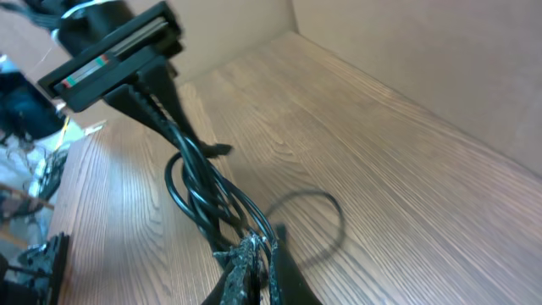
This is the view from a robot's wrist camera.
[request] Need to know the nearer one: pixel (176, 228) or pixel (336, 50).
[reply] pixel (176, 228)
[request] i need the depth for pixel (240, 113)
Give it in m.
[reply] approx. 0.694 metres
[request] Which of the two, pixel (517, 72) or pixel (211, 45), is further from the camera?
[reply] pixel (211, 45)
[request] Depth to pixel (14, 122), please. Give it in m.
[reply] approx. 2.996 metres
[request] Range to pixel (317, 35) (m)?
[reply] approx. 0.781 metres
